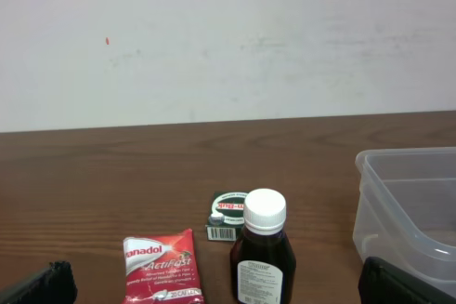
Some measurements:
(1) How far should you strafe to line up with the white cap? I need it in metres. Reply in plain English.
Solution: 0.039 metres to the right to line up with the white cap.
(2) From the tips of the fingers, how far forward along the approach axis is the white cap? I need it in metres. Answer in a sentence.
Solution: It's 0.111 metres.
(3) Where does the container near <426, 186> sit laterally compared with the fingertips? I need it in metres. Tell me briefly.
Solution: For the container near <426, 186>: 0.218 metres to the right.
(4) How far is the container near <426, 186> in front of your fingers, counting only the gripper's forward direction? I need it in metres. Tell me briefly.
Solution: Estimated 0.191 metres.
